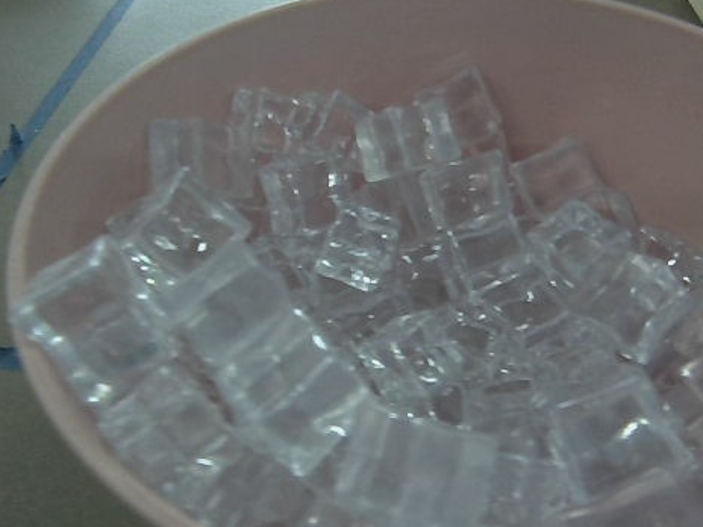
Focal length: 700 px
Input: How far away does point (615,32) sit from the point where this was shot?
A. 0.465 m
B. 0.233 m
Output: B
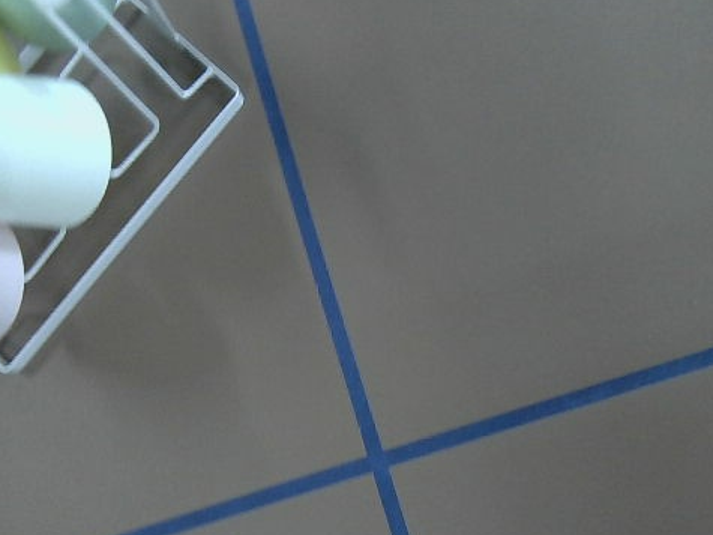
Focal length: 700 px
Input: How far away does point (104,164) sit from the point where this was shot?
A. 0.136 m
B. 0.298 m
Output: B
